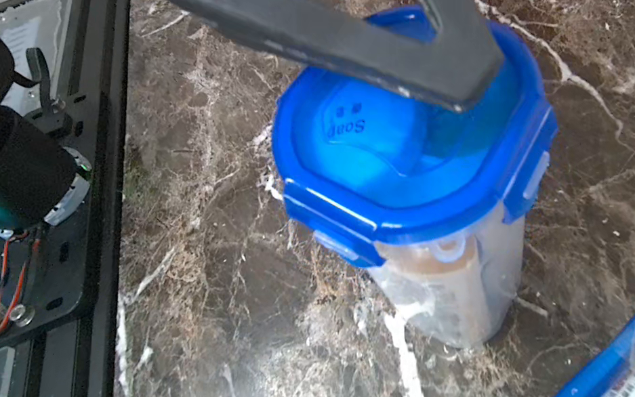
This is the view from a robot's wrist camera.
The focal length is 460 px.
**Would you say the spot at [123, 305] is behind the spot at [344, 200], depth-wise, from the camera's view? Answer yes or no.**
Yes.

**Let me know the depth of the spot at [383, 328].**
From where the picture was taken, the spot at [383, 328] is about 25.7 cm away.

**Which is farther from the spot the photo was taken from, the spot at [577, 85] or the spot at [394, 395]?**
When the spot at [577, 85] and the spot at [394, 395] are compared by camera distance, the farther is the spot at [577, 85].

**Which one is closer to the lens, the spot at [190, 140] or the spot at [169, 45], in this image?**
Between the spot at [169, 45] and the spot at [190, 140], the nearer to the camera turns out to be the spot at [190, 140].

